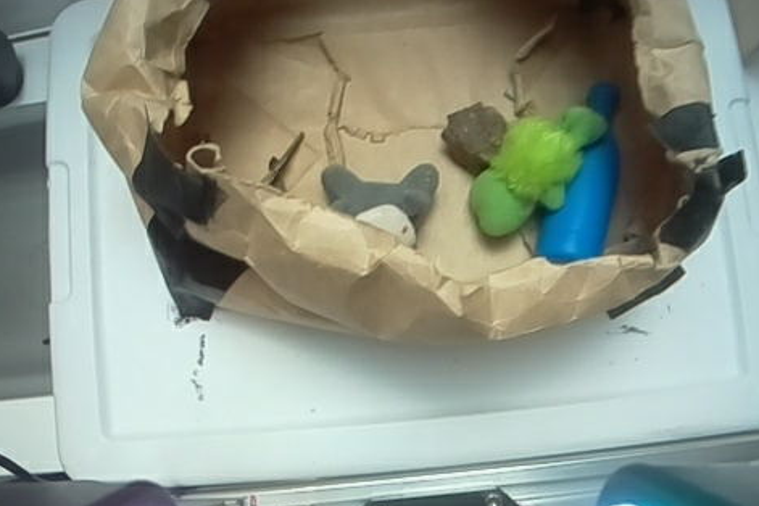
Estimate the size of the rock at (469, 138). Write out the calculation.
Actual span ≈ 3.4 cm
Edge pixels: (454, 160), (492, 106)
Span in the image = √((492 − 454)² + (160 − 106)²) = 66 px
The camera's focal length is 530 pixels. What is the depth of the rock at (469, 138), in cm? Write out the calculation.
Distance from the camera = focal length × actual span / span in the image = 530 × 3.4 / 66 = 27.3 cm
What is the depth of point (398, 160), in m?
0.302
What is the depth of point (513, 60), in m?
0.305
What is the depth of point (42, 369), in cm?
29.6
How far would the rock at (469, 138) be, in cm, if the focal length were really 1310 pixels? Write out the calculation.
Distance from the camera = focal length × actual span / span in the image = 1310 × 3.4 / 66 = 67.5 cm
